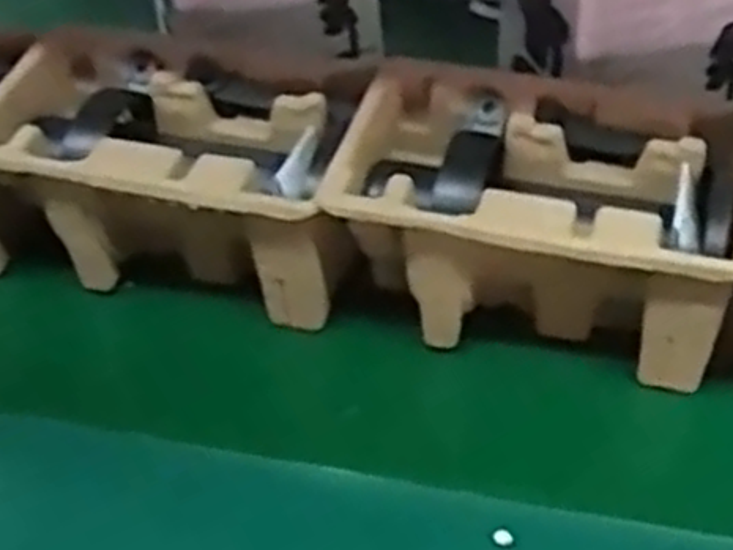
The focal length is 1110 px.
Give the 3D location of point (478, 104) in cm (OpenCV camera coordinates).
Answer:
(6.6, -10.0, 65.5)

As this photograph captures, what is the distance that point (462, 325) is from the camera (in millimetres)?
646

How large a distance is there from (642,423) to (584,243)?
0.727ft

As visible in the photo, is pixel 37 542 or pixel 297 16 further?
pixel 297 16

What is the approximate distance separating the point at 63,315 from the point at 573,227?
1.032ft

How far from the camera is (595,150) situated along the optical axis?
2.110 feet

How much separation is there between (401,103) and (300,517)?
10.34 inches

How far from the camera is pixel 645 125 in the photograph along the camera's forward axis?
0.638 meters

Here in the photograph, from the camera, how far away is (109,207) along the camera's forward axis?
25.27 inches

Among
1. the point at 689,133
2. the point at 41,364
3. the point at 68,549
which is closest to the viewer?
the point at 68,549

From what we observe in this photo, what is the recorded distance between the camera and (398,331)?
28.13 inches

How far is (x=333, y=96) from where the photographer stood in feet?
2.210

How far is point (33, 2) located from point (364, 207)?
1.876 feet

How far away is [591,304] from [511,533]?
14.5 cm

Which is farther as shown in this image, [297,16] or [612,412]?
[297,16]

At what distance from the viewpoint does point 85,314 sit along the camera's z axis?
0.685 m

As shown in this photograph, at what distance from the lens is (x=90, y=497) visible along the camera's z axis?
1.912 ft

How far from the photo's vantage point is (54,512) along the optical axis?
577mm

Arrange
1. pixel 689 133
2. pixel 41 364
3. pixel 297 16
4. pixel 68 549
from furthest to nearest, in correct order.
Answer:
pixel 297 16 > pixel 41 364 > pixel 689 133 > pixel 68 549

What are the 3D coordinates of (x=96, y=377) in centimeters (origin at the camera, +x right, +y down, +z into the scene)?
(-16.7, 6.4, 69.6)

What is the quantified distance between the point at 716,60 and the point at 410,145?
22.1cm

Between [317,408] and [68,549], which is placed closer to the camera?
[68,549]

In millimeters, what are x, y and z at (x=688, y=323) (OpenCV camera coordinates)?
(169, 26, 576)
